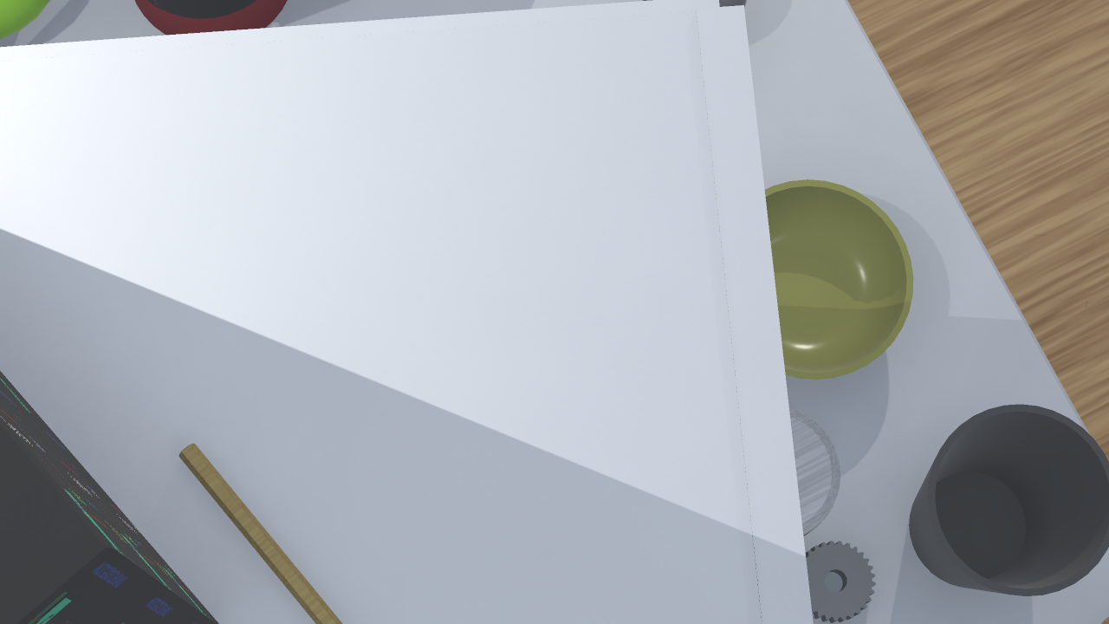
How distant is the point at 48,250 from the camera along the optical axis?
2.039 ft

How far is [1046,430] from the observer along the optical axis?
0.952 meters

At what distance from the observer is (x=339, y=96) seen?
0.634 meters

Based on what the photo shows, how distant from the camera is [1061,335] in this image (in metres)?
1.983

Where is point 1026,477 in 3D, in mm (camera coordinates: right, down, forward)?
(204, 71, 1004)

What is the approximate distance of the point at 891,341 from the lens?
1015mm

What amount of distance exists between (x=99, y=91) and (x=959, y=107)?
1473mm

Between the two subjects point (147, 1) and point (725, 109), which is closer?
point (725, 109)

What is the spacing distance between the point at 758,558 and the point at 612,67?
5.51 inches

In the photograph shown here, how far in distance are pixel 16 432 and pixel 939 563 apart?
61.4cm

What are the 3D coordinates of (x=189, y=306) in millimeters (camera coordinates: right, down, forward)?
(-97, -2, 620)

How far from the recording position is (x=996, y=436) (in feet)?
3.191

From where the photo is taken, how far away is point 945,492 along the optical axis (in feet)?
3.362

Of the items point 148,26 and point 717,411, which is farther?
point 148,26

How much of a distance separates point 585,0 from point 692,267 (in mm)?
458

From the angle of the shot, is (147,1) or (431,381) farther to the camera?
(147,1)

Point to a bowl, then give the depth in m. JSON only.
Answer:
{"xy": [835, 277], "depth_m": 1.042}

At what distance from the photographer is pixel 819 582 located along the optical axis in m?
1.007
